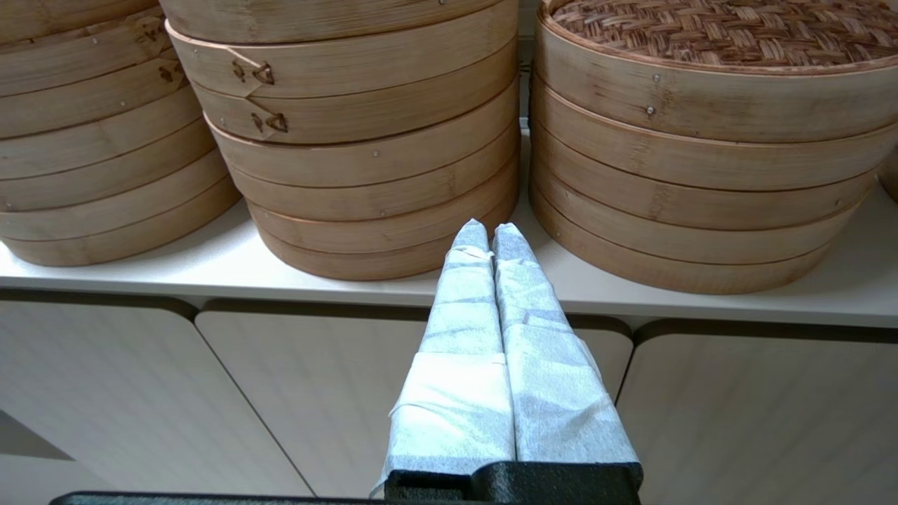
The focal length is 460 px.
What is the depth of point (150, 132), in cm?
40.3
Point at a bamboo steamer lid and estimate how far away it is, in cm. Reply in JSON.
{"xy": [254, 22], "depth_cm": 26.2}
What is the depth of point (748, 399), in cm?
42.5
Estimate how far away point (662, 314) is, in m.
0.364
